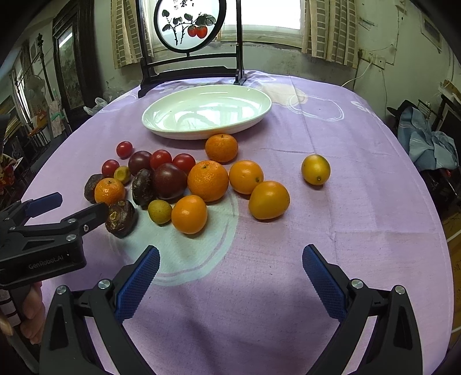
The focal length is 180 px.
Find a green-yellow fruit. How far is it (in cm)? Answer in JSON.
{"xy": [159, 210], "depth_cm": 17.0}
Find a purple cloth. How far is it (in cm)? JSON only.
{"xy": [252, 314], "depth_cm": 12.2}
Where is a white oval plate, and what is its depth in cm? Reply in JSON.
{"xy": [200, 112], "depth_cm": 33.8}
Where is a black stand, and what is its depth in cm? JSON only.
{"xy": [151, 80], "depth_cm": 50.6}
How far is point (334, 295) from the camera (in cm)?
6.4
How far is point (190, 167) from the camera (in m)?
0.21
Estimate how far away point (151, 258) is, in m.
0.10
